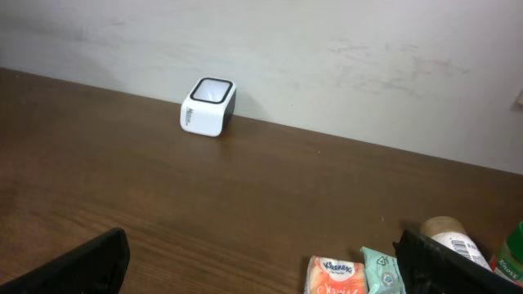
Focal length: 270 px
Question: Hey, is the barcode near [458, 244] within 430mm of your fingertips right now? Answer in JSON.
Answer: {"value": true}

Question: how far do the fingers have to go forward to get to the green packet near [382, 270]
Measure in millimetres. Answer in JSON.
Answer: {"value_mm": 117}

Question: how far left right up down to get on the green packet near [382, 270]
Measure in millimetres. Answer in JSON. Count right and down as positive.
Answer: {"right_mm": 122, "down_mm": 152}

